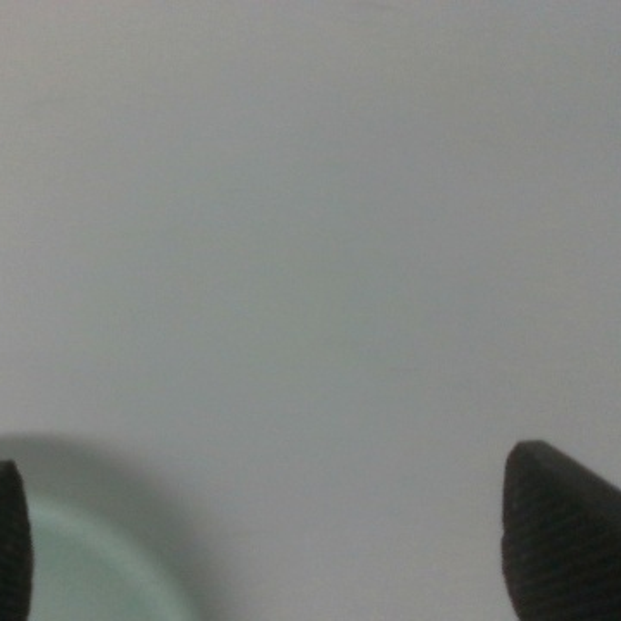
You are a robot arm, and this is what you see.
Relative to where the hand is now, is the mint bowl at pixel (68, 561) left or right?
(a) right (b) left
b
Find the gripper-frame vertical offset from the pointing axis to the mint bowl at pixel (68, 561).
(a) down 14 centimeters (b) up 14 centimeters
a
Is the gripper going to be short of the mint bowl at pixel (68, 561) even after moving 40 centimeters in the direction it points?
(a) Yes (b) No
b
